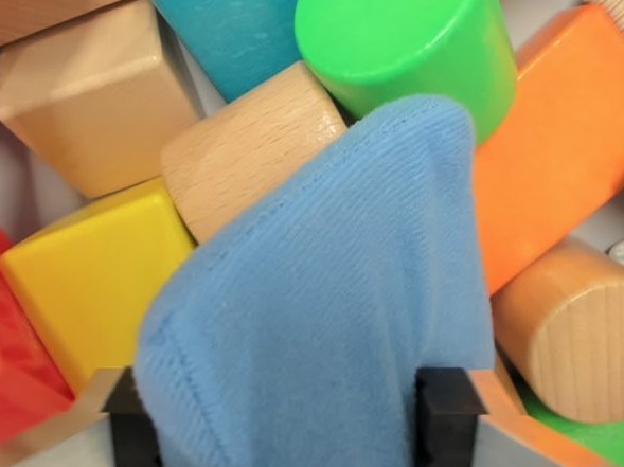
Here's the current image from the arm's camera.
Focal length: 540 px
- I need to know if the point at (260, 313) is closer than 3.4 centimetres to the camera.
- No
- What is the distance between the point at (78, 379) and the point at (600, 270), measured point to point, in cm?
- Around 13.6 centimetres
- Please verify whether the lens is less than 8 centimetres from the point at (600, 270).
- No
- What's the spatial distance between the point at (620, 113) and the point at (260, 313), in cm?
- Around 11.9 centimetres
